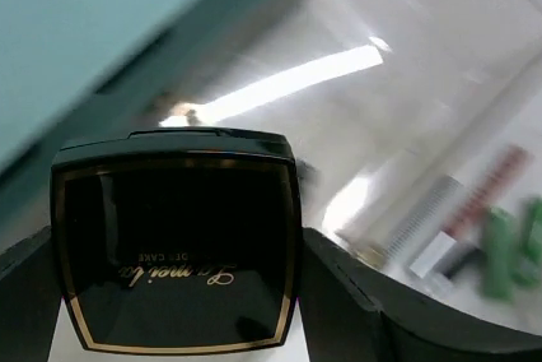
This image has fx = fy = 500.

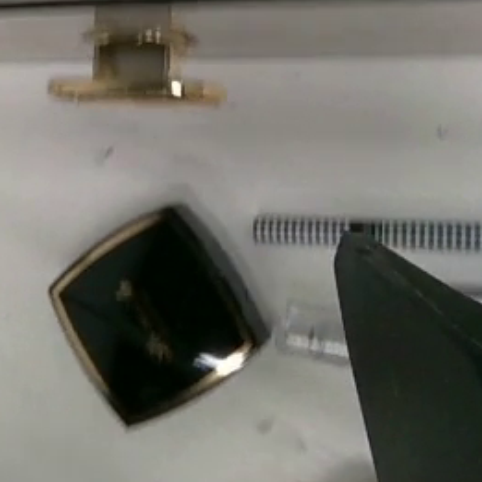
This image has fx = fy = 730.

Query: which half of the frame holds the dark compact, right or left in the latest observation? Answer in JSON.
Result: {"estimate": "left"}
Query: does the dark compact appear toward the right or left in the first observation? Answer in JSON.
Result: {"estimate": "left"}
